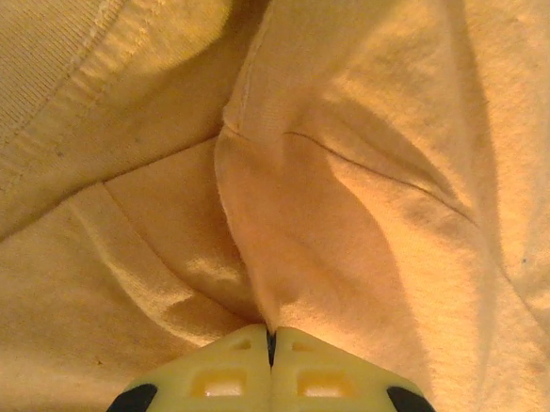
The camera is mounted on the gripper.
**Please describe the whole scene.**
A rumpled yellow-orange garment fills the view, with folds, seams and soft shadows across it. At the bottom edge, a pair of yellow gripper fingers with black parts meets at the fabric.

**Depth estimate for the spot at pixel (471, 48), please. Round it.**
I'd estimate 10 cm.

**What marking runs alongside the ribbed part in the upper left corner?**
A line of stitching runs alongside the ribbed part.

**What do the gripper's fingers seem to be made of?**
Mostly yellow plastic

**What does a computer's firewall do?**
Blocks unwanted network traffic

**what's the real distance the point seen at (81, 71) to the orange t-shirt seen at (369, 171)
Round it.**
It's about 7 cm.

